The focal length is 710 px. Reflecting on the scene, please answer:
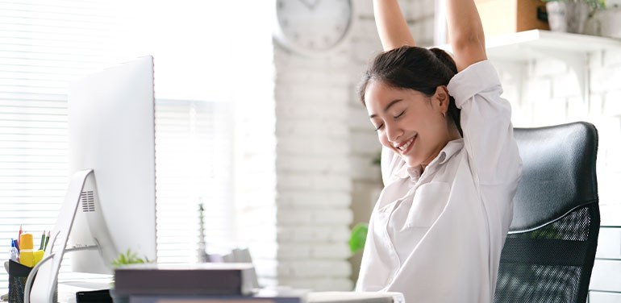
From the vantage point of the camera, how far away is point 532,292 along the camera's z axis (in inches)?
56.4

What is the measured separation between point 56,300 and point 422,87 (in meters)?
0.83

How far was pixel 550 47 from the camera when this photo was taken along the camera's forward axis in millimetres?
2414

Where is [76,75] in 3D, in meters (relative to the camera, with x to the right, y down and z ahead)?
(-0.97, -0.32, 2.92)

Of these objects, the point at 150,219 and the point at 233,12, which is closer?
the point at 150,219

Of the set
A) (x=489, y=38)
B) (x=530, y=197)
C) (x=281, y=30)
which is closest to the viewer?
(x=530, y=197)

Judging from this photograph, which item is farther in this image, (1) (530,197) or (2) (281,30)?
(2) (281,30)

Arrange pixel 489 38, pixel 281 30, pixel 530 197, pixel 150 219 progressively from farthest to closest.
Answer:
pixel 281 30 → pixel 489 38 → pixel 530 197 → pixel 150 219

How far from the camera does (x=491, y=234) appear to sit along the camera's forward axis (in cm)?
138

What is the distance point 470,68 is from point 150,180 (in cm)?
67

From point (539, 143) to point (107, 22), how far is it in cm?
206

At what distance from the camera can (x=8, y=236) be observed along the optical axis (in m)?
2.79

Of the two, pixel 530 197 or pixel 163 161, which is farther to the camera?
pixel 163 161

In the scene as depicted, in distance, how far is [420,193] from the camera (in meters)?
1.43

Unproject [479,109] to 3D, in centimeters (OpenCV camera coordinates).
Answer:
(34, -8, 141)

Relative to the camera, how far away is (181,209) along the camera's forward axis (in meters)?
3.03

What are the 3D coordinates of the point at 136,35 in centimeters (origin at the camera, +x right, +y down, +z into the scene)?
(-74, -49, 300)

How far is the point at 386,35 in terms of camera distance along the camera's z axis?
5.97 ft

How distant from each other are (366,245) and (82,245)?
0.60 meters

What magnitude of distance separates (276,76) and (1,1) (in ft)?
3.75

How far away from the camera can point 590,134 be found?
1385 mm

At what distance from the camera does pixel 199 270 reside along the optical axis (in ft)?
2.23

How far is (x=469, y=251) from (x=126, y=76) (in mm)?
729
